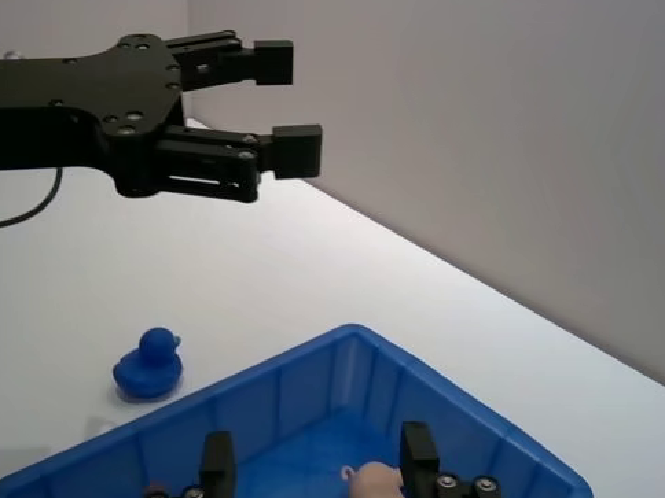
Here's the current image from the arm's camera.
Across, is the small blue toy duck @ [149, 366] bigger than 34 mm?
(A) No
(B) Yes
B
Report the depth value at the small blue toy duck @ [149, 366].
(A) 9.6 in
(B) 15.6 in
B
